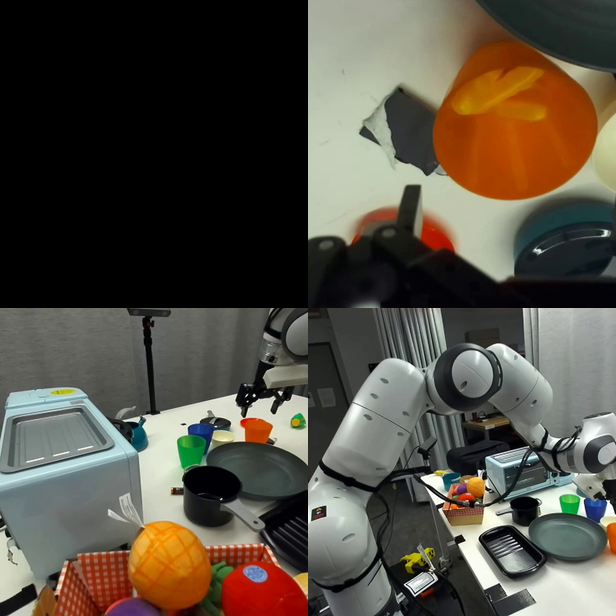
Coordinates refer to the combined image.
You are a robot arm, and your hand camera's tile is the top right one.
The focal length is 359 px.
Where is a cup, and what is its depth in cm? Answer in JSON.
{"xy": [514, 155], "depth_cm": 18.4}
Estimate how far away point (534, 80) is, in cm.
16.6
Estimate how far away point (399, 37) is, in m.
0.224
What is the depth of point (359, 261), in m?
0.111
